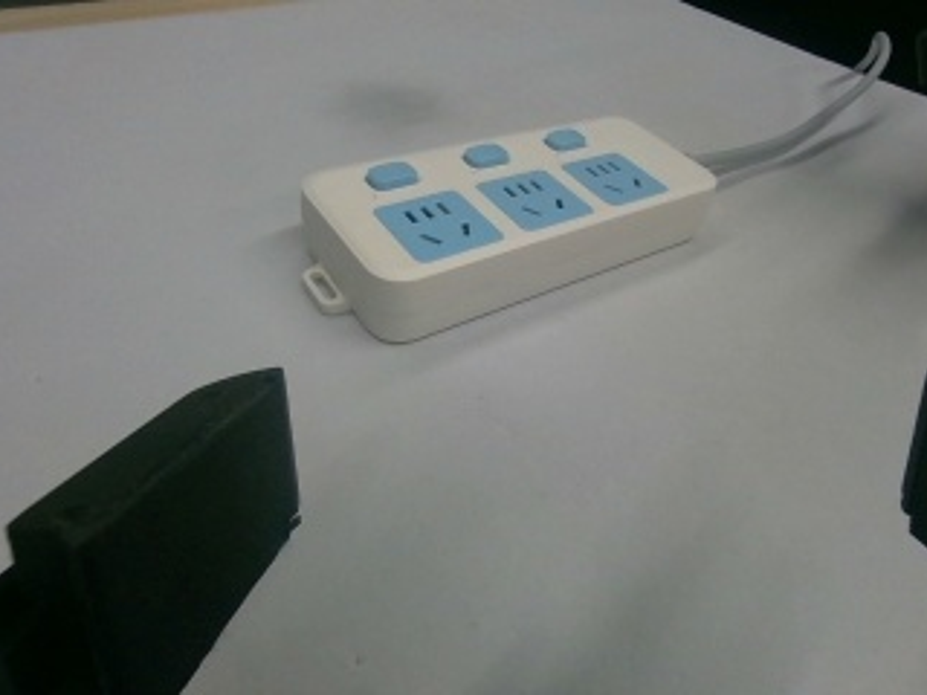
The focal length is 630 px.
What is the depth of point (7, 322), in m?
0.195
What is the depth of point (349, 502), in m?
0.171
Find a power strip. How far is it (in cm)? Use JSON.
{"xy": [508, 224], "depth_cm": 22.7}
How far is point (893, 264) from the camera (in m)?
0.306
